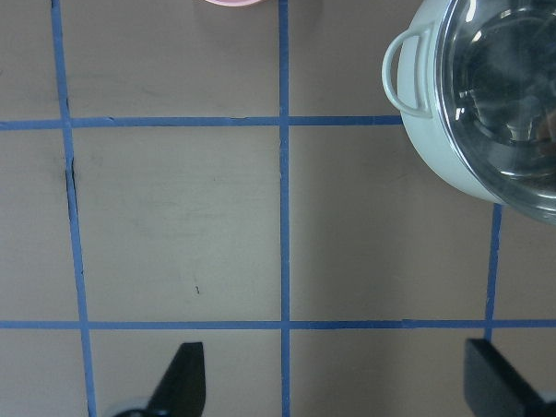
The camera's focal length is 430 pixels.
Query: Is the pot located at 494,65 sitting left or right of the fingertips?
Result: Right
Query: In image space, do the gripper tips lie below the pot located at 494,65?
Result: Yes
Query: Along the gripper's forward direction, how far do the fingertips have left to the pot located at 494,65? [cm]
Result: 27.1cm
